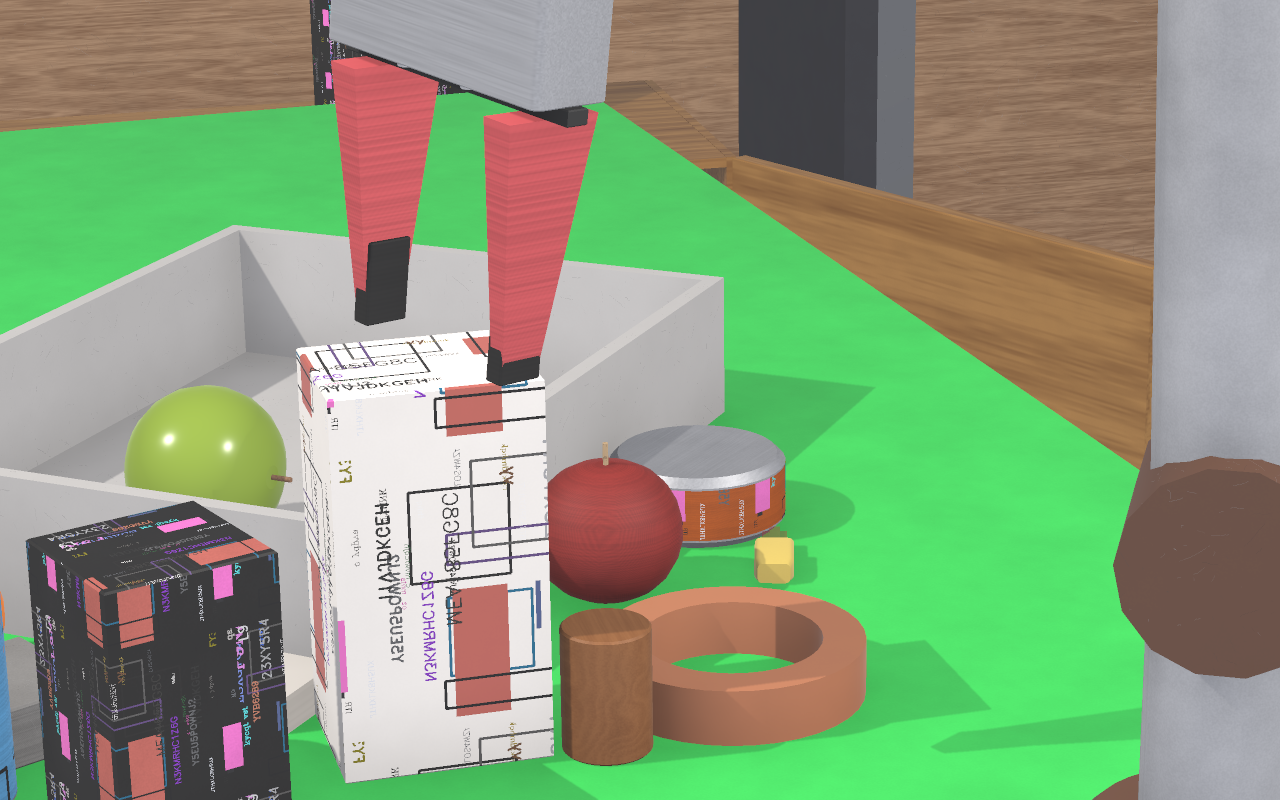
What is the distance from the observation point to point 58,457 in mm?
1540

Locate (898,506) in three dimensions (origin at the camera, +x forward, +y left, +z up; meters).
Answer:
(1.463, -0.127, -0.052)

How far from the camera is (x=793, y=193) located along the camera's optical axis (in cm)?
233.4

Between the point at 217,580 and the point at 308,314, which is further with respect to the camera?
the point at 308,314

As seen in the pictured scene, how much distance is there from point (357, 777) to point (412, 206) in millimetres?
237

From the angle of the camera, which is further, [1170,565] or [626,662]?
[626,662]

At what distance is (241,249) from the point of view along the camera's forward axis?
1688 millimetres

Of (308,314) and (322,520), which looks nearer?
(322,520)

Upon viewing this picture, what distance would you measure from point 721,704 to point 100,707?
10.25 inches

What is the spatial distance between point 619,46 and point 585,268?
2514 mm

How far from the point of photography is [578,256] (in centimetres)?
189.9

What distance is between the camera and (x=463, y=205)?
6.641 feet

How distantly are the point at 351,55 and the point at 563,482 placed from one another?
1.09m

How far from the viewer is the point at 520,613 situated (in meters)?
1.17

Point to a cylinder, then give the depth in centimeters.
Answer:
(606,686), 117.7 centimeters

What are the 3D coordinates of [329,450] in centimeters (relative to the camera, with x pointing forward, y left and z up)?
(113.2, 11.8, -1.9)

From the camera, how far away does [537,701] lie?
3.898 ft

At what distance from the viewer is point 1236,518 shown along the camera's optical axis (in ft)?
3.22
